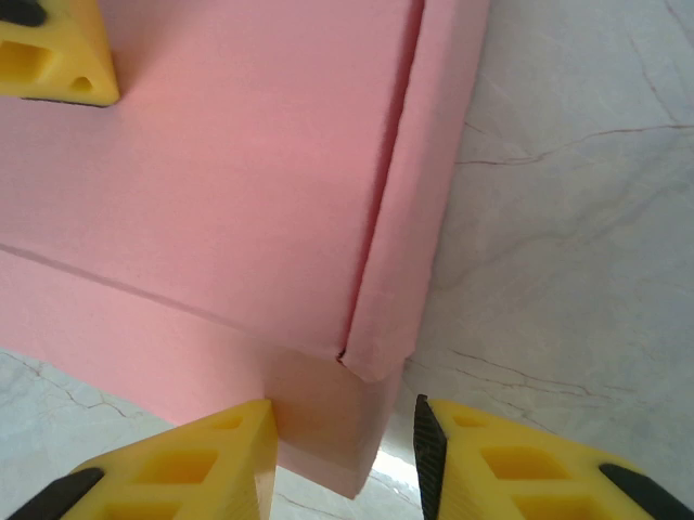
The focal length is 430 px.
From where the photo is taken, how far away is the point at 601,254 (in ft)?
0.311

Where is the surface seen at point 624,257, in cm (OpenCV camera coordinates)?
(6.2, -0.1, 9.3)

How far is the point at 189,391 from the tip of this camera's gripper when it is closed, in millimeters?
41

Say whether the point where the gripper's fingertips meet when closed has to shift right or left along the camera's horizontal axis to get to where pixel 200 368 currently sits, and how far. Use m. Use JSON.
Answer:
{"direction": "left", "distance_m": 0.034}

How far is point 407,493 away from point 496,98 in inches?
4.10

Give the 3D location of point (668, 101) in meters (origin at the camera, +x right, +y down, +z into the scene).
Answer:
(0.070, -0.034, 0.090)

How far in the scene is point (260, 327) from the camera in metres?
0.084

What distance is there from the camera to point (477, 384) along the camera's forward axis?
0.346ft

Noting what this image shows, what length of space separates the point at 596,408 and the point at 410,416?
0.044 m

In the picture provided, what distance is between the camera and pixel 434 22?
73 mm

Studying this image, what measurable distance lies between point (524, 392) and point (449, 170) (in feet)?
0.183

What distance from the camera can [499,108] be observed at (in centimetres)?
10.4

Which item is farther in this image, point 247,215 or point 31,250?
point 31,250

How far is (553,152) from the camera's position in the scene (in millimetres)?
99

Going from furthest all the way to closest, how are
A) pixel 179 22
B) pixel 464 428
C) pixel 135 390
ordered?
pixel 135 390 > pixel 179 22 > pixel 464 428

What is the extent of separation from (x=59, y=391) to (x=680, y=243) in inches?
8.25

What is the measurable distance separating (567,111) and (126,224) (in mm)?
106

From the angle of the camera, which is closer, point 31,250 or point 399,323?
point 399,323

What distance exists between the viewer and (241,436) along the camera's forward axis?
7.2cm

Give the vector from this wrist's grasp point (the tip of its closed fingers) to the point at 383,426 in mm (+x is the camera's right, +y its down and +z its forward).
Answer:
(8, 4, 8)

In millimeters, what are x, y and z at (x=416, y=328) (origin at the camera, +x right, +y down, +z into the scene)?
(19, 17, 107)

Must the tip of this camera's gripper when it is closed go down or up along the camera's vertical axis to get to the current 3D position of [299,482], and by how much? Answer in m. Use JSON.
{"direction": "down", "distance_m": 0.030}

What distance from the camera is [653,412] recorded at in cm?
9.1

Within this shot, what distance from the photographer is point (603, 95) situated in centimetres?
9.5

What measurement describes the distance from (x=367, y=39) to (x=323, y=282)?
4.6cm

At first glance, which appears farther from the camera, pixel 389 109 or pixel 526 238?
pixel 526 238

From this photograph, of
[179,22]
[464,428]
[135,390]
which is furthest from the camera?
[135,390]
